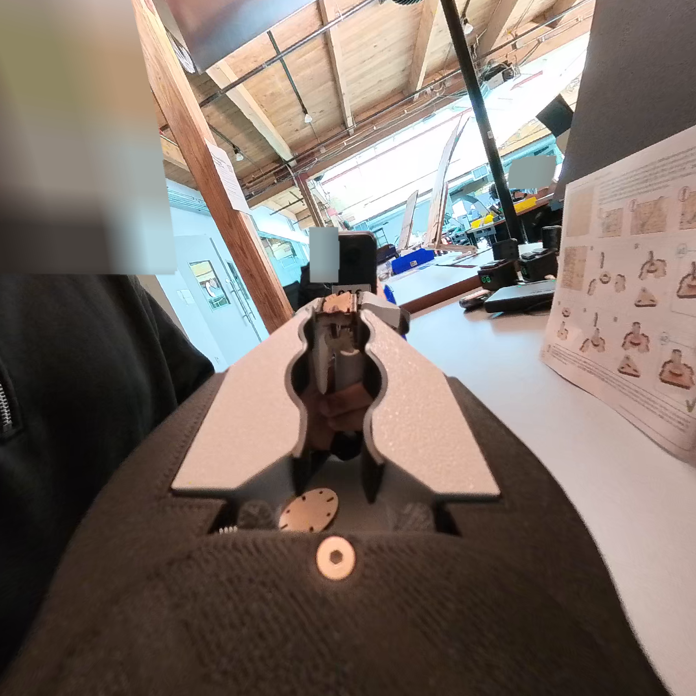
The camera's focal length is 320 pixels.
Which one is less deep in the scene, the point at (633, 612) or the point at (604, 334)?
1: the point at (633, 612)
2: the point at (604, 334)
1
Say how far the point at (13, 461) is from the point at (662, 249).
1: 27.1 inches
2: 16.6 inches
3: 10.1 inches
2
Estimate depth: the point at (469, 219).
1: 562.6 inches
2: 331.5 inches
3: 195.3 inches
3
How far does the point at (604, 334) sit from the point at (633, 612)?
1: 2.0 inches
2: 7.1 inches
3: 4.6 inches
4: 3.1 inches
2
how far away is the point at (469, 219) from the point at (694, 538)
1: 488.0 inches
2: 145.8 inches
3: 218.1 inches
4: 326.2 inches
3
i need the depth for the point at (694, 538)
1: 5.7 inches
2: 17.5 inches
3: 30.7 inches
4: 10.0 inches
1
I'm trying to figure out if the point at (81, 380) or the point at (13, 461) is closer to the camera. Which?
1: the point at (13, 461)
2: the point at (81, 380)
1
